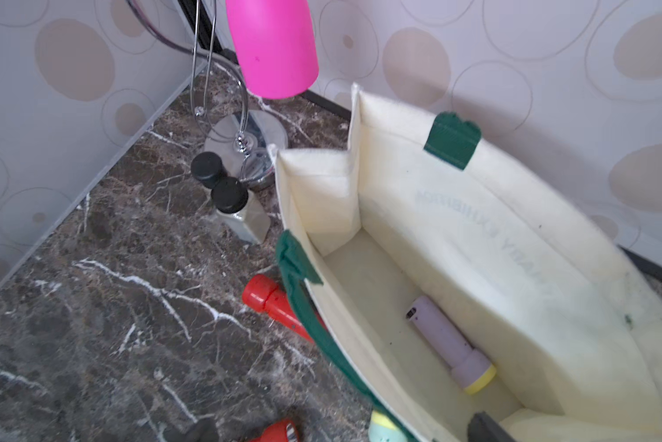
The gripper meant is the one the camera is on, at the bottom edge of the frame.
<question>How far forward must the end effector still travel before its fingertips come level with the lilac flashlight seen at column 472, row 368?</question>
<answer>20.0cm</answer>
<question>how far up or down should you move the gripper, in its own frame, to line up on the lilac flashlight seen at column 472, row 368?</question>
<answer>17.3cm down</answer>
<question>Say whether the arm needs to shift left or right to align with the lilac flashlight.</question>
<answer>right</answer>
